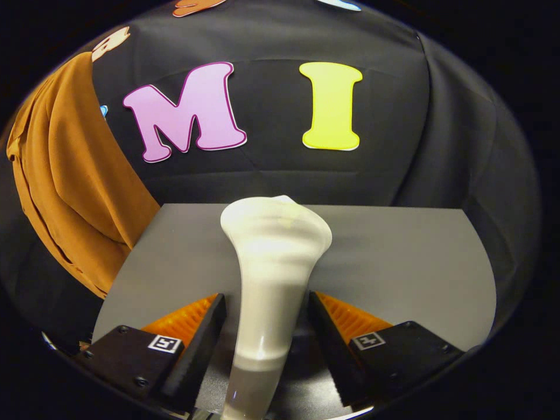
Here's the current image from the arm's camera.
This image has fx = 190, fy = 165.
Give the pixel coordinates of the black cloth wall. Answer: (274, 174)
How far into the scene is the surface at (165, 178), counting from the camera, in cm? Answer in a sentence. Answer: In this image, the depth of the surface at (165, 178) is roughly 60.6 cm.
